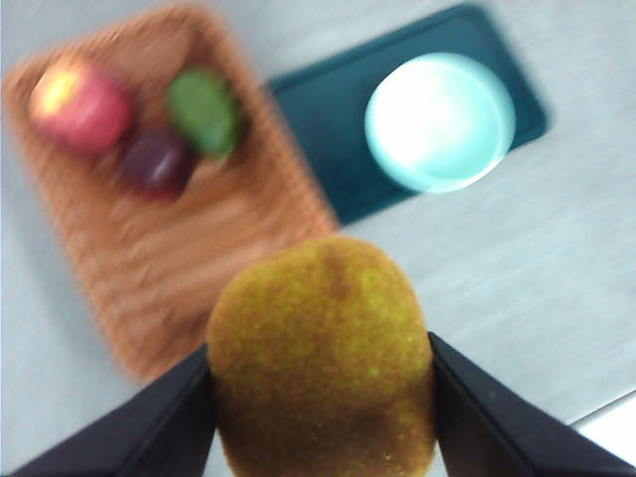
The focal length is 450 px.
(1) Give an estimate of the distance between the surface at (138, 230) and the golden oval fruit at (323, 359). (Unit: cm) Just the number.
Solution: 36.5
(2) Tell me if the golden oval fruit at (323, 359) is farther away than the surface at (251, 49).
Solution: nope
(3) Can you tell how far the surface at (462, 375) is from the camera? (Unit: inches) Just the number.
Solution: 3.8
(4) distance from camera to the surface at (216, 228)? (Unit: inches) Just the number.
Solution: 16.4
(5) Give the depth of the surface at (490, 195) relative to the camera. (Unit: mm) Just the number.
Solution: 446
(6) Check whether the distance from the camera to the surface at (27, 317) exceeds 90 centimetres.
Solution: nope
